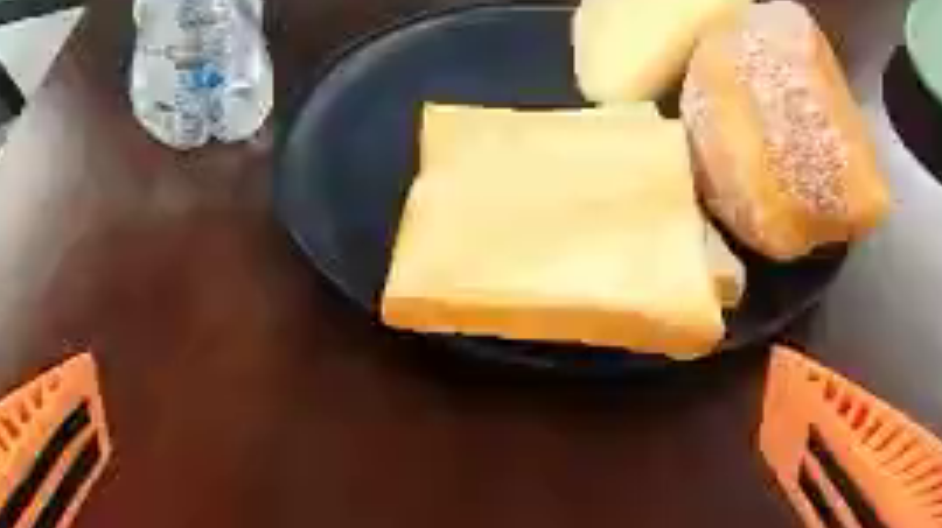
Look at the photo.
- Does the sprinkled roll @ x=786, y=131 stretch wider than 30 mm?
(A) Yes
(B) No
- A
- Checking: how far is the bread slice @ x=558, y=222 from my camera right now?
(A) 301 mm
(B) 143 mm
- A
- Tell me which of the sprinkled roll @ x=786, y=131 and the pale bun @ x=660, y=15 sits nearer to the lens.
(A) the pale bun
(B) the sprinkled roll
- B
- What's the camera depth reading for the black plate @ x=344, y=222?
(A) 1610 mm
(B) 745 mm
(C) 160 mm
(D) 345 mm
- D
